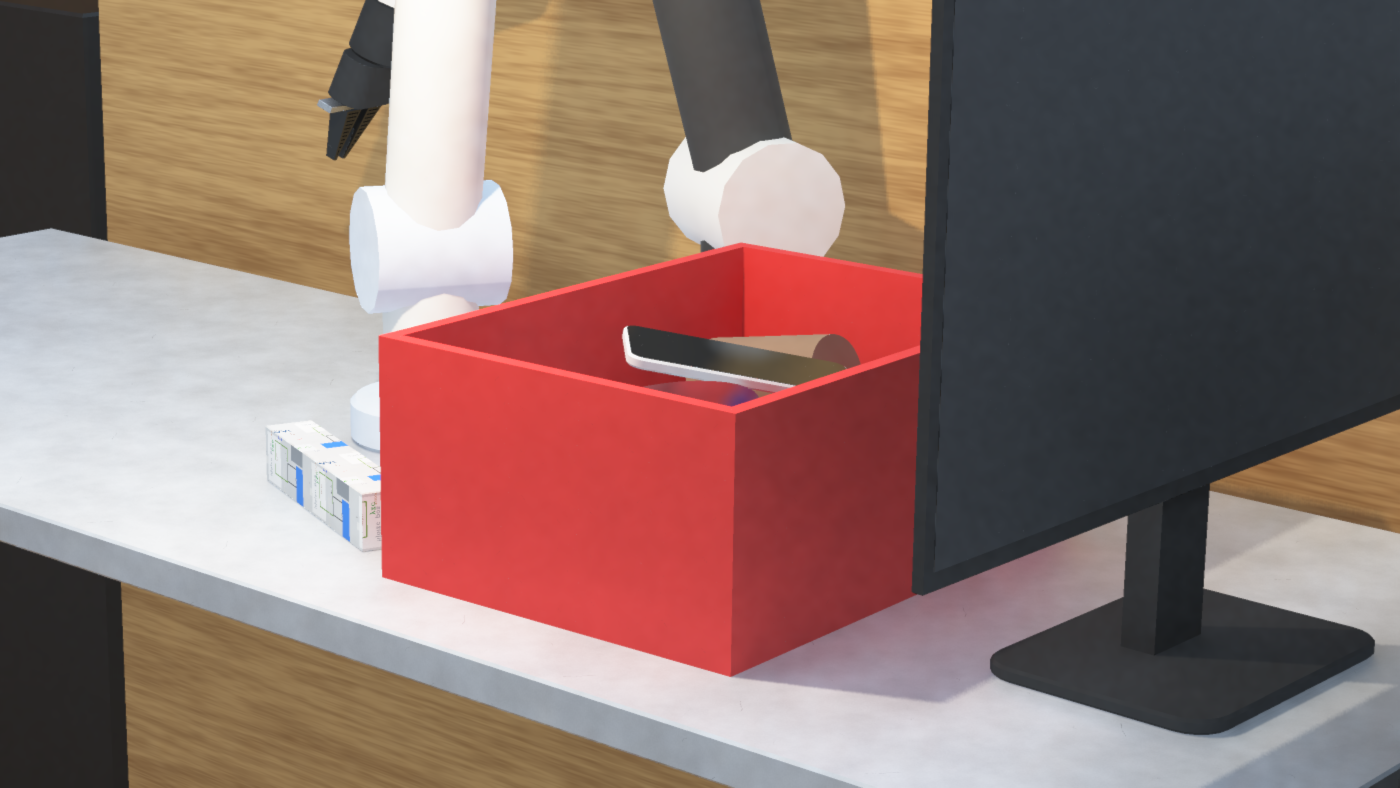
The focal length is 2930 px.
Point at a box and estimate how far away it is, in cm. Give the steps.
Location: (327, 480)
Edges: (307, 509), (352, 449)
Span in pixels = sqrt((352 - 307)^2 + (509 - 449)^2) = 75 px
Real span: about 5.6 cm
Distance = focal length * real span / span in pixels = 2930 * 5.6 / 75 = 218.8 cm
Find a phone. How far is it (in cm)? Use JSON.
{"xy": [720, 360], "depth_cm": 200.3}
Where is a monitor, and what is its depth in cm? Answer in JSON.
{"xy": [1151, 314], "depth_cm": 174.7}
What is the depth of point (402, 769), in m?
3.023
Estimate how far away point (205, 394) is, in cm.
245.6
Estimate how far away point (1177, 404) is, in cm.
178.9
